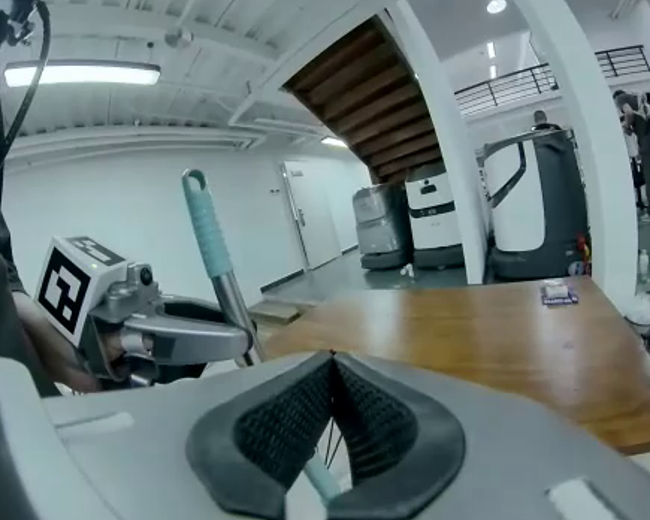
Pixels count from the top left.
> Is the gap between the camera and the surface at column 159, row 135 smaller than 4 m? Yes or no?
yes
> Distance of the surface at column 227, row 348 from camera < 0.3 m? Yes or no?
yes
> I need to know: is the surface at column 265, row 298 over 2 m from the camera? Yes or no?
yes
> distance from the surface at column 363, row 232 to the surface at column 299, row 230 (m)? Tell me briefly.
They're about 1.42 m apart.
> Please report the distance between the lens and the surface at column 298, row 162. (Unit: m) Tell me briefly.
3.97 m or so.
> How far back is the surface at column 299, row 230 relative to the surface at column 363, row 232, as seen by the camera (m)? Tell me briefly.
1.04 m, approximately.
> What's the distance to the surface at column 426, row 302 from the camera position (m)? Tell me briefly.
Depth: 0.72 m.
